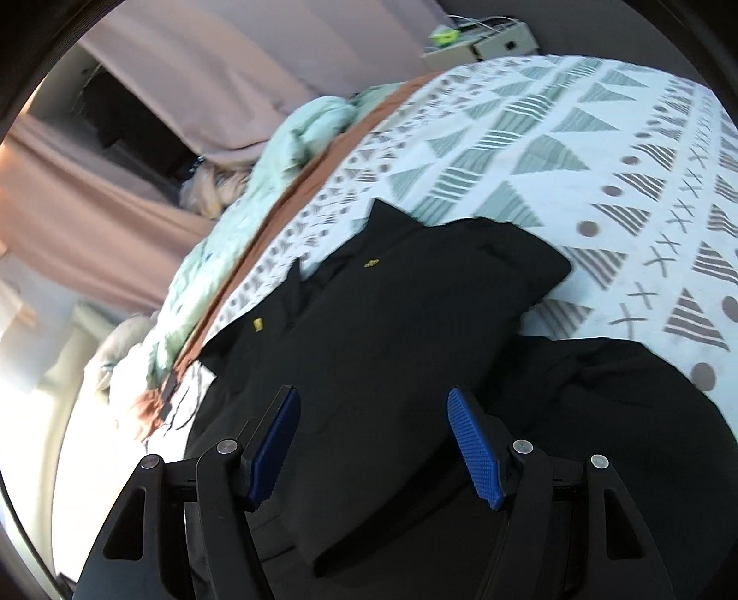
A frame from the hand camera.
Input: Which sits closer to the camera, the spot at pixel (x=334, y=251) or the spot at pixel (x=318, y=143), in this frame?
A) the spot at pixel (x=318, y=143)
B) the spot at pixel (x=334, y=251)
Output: B
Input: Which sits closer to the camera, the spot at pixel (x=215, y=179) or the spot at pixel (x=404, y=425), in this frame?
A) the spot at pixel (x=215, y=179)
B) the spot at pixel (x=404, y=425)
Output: B
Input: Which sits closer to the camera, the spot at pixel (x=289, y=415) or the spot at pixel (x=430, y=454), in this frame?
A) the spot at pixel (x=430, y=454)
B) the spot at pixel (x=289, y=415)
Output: B
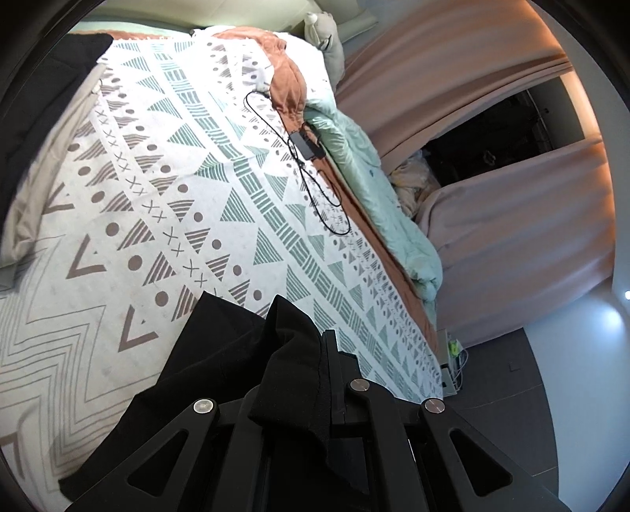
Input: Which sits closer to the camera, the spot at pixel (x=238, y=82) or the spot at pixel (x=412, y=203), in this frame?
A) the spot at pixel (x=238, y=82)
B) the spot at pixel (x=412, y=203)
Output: A
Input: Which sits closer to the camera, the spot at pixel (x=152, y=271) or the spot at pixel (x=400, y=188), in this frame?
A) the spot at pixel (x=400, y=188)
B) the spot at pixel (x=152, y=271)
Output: B
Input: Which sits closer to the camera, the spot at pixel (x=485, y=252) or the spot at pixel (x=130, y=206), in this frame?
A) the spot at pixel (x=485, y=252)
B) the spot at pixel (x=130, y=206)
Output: B
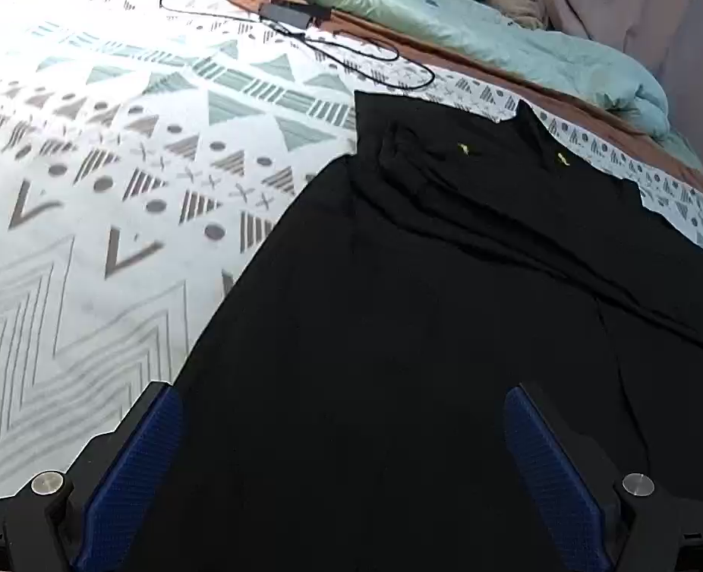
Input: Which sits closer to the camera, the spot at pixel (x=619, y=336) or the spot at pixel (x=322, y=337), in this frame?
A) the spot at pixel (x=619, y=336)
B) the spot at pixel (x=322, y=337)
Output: B
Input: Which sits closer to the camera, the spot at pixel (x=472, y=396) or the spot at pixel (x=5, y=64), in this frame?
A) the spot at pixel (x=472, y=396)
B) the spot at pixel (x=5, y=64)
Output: A
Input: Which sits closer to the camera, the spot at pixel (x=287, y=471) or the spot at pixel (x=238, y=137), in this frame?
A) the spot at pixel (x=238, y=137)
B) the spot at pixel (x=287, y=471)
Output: B
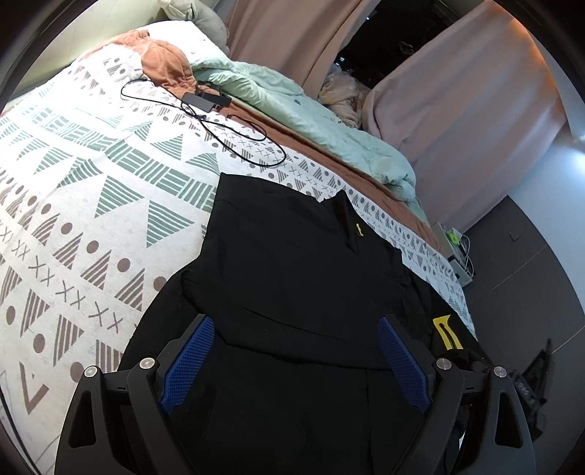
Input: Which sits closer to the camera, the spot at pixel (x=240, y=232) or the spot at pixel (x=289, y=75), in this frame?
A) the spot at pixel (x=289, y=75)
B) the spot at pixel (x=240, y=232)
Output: B
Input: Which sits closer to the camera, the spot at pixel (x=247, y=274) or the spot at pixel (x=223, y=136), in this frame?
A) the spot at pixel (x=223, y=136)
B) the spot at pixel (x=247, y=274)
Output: B
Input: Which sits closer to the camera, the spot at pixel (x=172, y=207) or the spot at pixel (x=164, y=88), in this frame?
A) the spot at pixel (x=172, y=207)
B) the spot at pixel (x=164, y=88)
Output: A
